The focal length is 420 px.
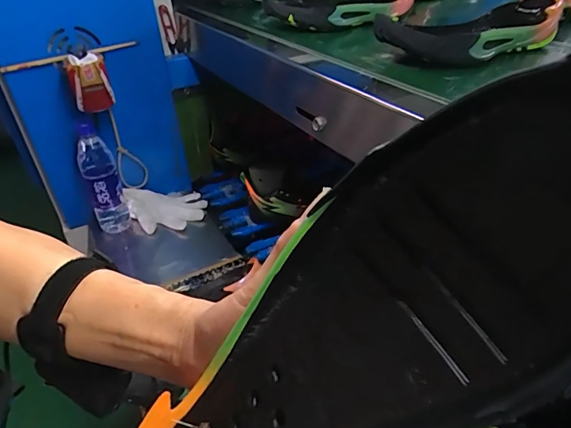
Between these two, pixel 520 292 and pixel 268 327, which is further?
pixel 268 327

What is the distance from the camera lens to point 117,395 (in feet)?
0.995

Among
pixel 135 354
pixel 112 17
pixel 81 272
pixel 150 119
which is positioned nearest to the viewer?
pixel 135 354

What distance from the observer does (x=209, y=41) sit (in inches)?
27.71

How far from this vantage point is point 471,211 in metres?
0.138

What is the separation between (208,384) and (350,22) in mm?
582

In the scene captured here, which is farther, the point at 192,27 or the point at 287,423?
the point at 192,27

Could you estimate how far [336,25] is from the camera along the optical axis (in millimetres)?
632

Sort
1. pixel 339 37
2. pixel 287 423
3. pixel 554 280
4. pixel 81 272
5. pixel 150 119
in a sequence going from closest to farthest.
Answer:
1. pixel 554 280
2. pixel 287 423
3. pixel 81 272
4. pixel 339 37
5. pixel 150 119

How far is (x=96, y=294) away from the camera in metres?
0.265

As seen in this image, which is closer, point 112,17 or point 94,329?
point 94,329

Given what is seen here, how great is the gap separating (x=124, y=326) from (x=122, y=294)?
0.020 meters

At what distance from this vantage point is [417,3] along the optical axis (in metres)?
0.790

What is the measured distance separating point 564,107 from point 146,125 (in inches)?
33.64

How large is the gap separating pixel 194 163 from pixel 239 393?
34.21 inches

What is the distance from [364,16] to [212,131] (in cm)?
48.2

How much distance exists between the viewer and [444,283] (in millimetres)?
144

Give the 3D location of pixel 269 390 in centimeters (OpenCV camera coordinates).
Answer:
(-0.7, 7.9, 18.6)

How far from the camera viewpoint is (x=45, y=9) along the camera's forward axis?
76.0 centimetres

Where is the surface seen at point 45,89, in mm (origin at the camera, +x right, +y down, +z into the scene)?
(-432, -224, 753)

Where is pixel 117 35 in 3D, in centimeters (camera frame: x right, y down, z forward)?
(-31.7, -33.5, 78.7)

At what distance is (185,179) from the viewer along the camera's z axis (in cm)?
97.1
